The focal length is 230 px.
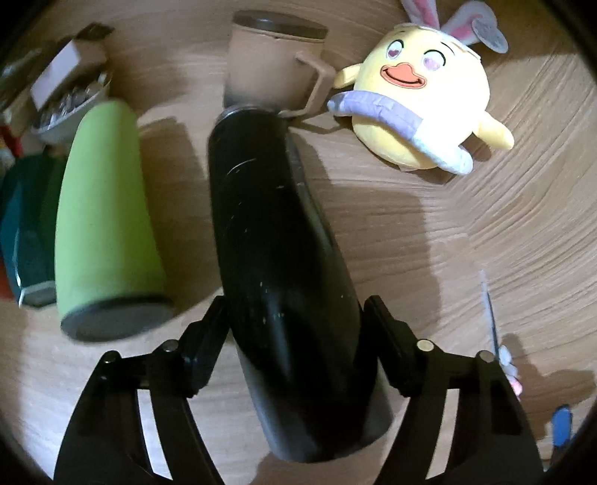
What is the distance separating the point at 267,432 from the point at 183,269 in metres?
0.108

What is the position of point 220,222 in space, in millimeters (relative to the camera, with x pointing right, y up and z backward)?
(-38, 10, -110)

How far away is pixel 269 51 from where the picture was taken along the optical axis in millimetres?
139

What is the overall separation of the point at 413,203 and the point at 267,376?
228mm

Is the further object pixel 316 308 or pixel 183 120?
pixel 183 120

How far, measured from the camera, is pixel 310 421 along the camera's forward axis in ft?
0.219

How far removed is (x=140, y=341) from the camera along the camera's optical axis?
0.106 metres

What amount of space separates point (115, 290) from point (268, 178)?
0.085 m

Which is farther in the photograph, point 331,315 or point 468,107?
point 468,107

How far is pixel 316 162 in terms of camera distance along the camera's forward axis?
0.700 ft

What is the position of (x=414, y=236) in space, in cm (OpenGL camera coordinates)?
(11.5, 0.6, -20.5)

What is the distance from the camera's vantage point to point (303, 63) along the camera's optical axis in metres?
0.151

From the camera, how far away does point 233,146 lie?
0.387ft

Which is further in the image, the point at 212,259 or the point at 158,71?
the point at 158,71

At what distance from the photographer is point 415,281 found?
18.1 centimetres

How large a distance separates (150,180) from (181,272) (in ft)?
0.286

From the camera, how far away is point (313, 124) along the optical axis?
24.5 centimetres

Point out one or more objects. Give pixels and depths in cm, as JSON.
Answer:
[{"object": "tan lidded mug", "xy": [272, 63], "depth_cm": 14.9}, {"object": "tall black cup", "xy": [276, 239], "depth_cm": 9.6}, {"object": "yellow plush chick", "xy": [421, 96], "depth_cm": 15.2}, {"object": "green cup", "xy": [105, 231], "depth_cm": 7.4}]
